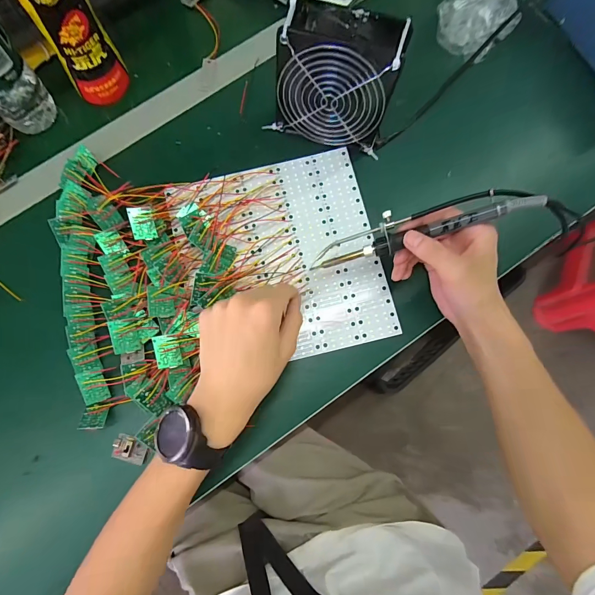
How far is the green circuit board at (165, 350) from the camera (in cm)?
34.9
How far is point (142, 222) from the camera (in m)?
0.365
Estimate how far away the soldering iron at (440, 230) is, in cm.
32.1
